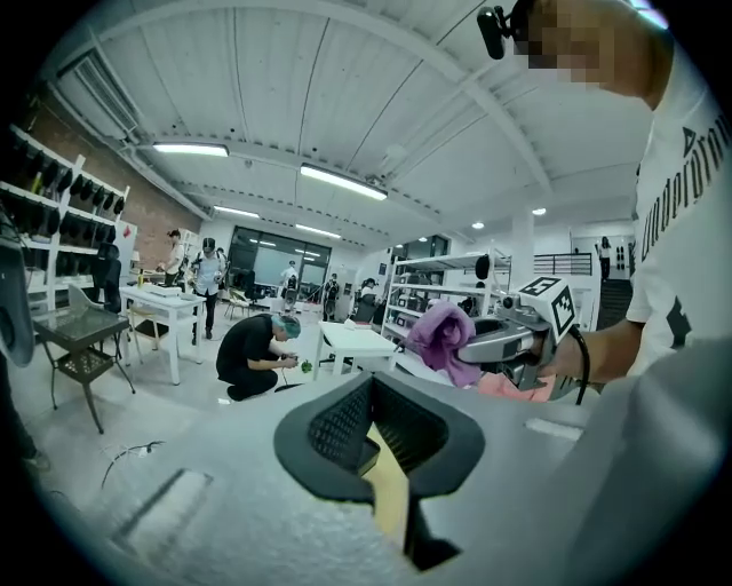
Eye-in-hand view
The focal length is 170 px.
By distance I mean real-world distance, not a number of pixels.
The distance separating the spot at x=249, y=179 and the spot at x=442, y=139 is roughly 3.52 meters.
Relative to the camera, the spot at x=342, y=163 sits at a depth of 2.25 meters.
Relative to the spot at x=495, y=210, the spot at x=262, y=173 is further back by 0.39 meters.
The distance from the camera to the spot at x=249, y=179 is 2.74 meters.
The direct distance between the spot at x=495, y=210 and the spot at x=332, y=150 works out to 2.56 meters.
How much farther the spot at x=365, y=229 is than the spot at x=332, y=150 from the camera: 2.96 meters.
